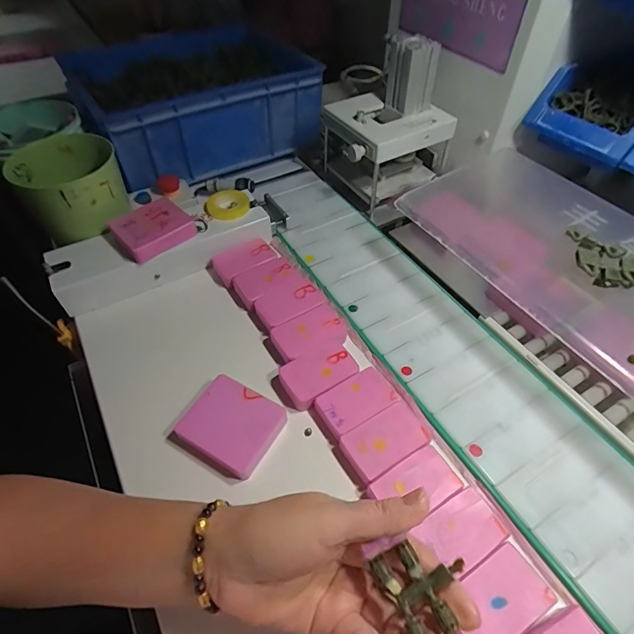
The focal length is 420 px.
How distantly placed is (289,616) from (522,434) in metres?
0.25

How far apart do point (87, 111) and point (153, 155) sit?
0.10 m

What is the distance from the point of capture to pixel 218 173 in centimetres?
64.8

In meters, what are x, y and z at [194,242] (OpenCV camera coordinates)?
(-0.145, -0.088, 0.494)

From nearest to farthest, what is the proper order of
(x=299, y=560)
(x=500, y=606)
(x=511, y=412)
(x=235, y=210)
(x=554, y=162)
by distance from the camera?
(x=299, y=560) → (x=500, y=606) → (x=511, y=412) → (x=235, y=210) → (x=554, y=162)

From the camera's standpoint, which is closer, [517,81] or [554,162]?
[517,81]

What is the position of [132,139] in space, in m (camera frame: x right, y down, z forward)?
(-0.244, -0.234, 0.552)

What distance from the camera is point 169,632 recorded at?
28.5 cm

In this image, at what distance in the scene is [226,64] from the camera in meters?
0.73

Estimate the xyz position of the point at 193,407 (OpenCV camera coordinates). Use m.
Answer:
(-0.114, 0.083, 0.384)

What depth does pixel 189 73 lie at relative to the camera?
2.217 feet

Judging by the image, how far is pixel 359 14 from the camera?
1.21 m

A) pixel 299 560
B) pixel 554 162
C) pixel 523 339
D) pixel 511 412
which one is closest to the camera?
pixel 299 560

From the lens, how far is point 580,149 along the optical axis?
0.46 meters

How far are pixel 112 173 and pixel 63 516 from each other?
370 millimetres

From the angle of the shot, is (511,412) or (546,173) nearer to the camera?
(511,412)

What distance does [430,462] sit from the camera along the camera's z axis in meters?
0.35

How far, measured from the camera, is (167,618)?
0.942ft

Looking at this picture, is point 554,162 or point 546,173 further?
point 554,162

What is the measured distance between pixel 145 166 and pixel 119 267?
0.22m

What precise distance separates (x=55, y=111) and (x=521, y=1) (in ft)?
1.98

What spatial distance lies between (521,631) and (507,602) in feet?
0.06

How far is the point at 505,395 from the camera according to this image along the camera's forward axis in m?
0.40
